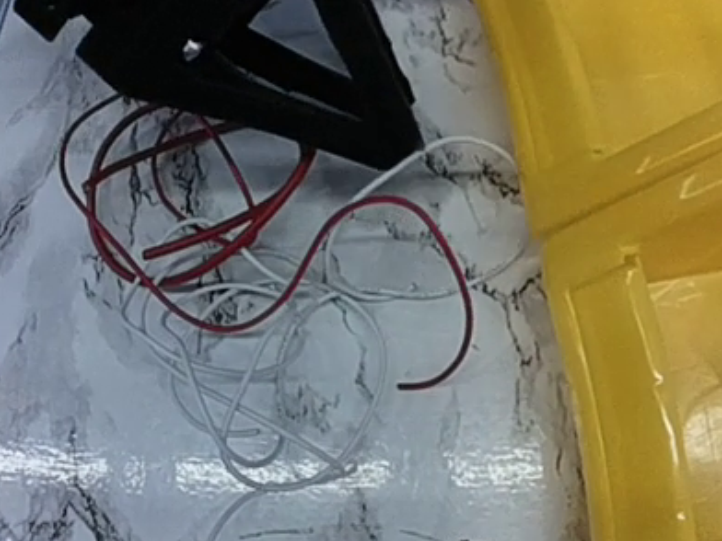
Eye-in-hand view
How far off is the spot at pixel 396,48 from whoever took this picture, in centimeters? Approx. 22.1 centimeters
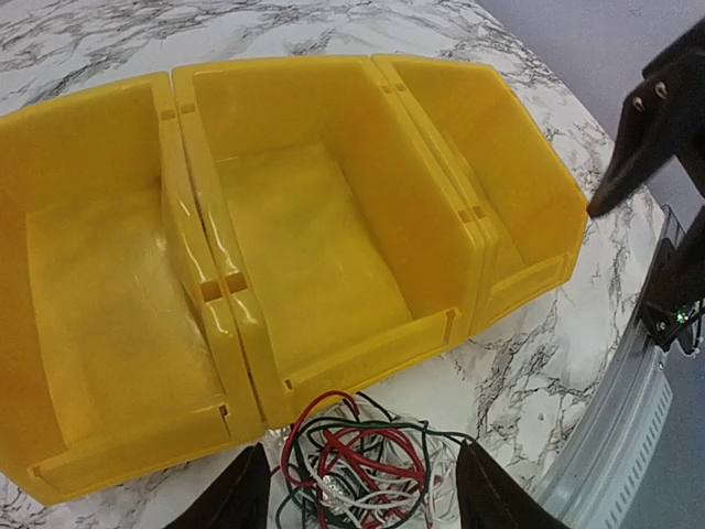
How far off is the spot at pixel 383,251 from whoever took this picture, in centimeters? Approx. 23.9 centimeters
